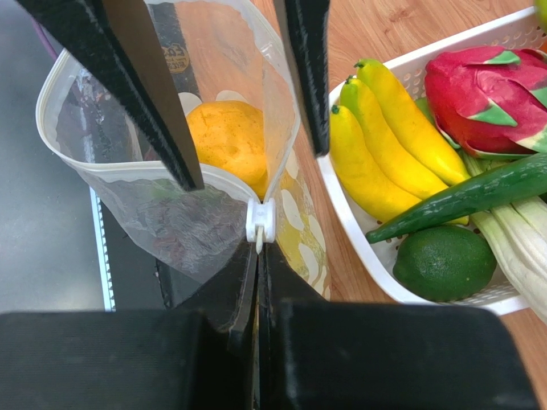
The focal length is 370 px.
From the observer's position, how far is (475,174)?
1.195ft

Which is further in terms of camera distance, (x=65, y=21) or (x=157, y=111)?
(x=157, y=111)

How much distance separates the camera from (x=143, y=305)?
1.284 ft

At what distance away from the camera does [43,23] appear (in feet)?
0.26

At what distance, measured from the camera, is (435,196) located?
33.2 centimetres

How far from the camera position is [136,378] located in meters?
0.03

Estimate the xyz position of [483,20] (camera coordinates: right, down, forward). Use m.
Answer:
(0.262, -0.232, 0.467)

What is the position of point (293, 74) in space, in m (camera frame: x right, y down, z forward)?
(0.005, -0.037, 0.104)

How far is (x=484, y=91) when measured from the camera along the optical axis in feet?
1.04

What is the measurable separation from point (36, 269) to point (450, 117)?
1.573 feet

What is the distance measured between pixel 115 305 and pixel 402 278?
0.30 metres

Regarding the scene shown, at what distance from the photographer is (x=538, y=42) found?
0.39m

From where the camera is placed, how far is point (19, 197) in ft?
1.51

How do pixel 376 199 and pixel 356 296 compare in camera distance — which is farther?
pixel 356 296

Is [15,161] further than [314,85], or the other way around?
[15,161]

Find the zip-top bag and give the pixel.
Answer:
(153, 205)

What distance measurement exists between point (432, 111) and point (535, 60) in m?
0.09
